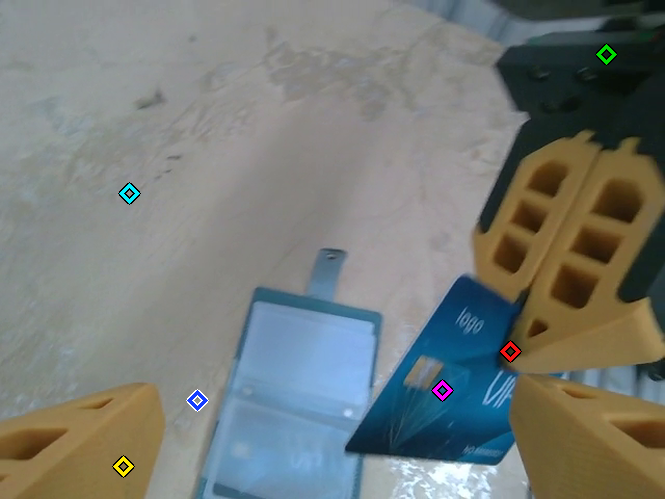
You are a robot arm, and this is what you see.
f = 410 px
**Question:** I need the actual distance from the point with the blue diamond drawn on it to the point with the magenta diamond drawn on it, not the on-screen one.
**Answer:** Approximately 22.3 centimetres.

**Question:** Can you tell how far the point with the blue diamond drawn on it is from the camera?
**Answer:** Approximately 28.3 centimetres.

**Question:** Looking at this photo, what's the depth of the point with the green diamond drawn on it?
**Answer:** Approximately 11.2 centimetres.

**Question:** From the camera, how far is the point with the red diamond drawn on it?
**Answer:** Approximately 11.5 centimetres.

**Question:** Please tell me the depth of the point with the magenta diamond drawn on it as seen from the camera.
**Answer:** Approximately 11.0 centimetres.

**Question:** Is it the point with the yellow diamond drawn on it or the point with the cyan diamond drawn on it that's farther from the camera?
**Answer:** The point with the cyan diamond drawn on it.

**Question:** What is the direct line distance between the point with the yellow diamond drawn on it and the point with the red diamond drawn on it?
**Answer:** Approximately 10.0 centimetres.

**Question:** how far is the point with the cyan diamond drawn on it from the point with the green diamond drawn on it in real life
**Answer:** Approximately 34.3 centimetres.

